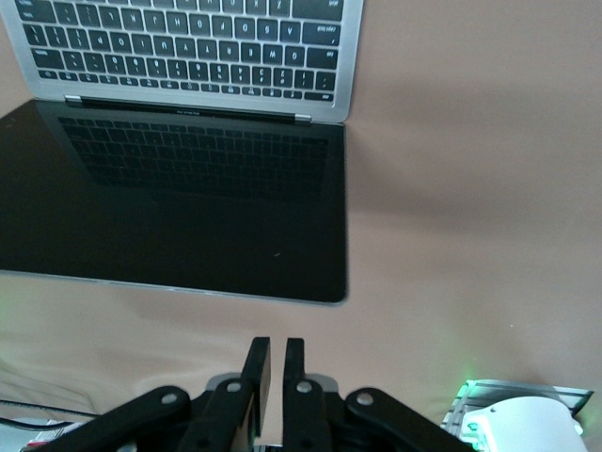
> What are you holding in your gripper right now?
I'm not holding anything; the space between my black fingers is empty.
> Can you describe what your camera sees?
An open silver laptop with black keys and a dark screen lies on a pale brownish surface, with black gripper fingers at the bottom edge, some cables at the lower left and a white device with a green glow at the lower right.
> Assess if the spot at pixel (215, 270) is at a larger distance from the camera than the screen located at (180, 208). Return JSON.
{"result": false}
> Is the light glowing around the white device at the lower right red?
No, it's green.
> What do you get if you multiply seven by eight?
Seven times eight is fifty-six.
